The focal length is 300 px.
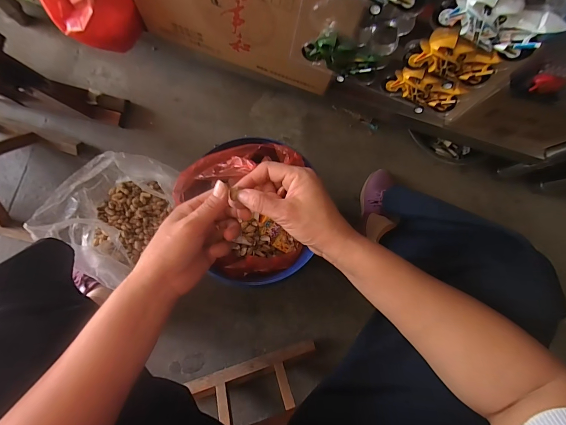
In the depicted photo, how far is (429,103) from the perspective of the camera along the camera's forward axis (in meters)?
0.439

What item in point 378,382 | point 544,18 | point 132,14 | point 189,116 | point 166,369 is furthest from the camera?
point 189,116

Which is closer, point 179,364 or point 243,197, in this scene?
point 243,197

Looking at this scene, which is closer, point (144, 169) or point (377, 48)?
point (377, 48)

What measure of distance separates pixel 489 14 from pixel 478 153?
1.894 ft

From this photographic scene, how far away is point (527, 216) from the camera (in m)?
0.869

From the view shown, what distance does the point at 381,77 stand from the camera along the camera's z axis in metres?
0.429

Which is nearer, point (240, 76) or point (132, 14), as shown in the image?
point (132, 14)

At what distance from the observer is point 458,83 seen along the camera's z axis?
40.3 cm

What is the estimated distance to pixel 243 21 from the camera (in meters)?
0.515

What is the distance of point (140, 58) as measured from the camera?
80.7cm

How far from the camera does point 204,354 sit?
0.717 m

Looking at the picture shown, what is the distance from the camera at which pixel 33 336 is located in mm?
292

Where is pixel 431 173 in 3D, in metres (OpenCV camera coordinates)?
(0.415, -0.110, 0.829)

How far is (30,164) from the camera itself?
73.2cm

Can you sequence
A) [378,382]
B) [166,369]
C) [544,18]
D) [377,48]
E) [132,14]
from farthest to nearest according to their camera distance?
[166,369] → [132,14] → [377,48] → [378,382] → [544,18]

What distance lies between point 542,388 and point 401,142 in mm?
688

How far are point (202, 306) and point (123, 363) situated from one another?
0.487 m

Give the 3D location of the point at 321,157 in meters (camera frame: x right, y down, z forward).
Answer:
(0.107, -0.152, 0.824)

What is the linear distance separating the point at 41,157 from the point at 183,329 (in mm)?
551

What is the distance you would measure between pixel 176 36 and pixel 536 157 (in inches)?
34.11

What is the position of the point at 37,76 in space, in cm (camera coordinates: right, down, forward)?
(-45.8, -25.3, 55.2)

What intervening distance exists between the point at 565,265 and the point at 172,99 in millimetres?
1200
